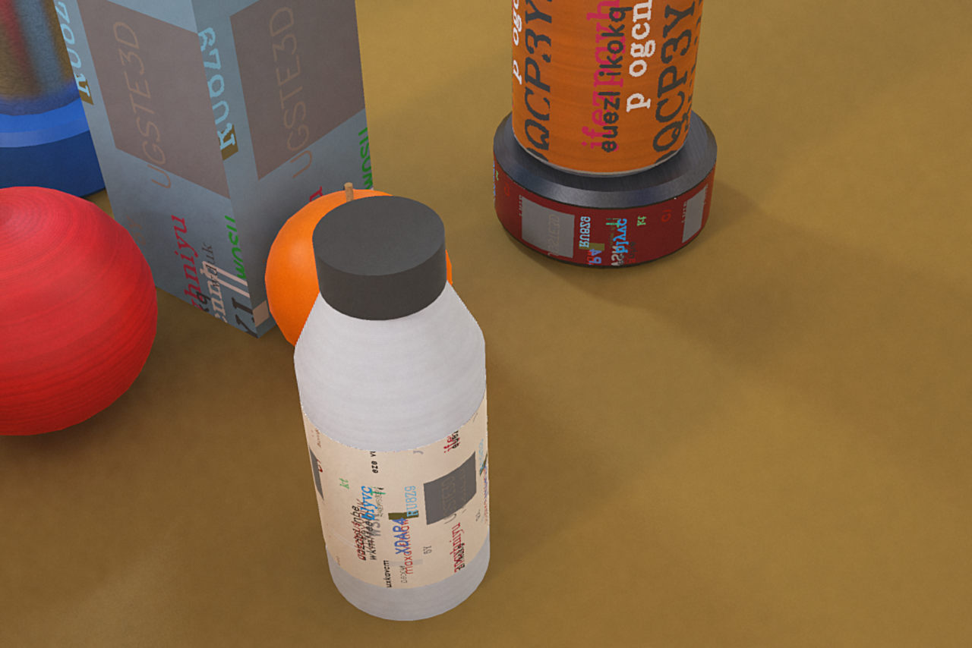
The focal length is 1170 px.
Q1. Please report the distance between the lens and the bottle @ (x=395, y=412). In inches, please.
A1. 10.7

Q2. Please report the distance between the lens and the spot at (x=40, y=161). In inches, please.
A2. 18.0

Q3. Please report the distance between the lens and the spot at (x=583, y=95). In inches, please.
A3. 15.6

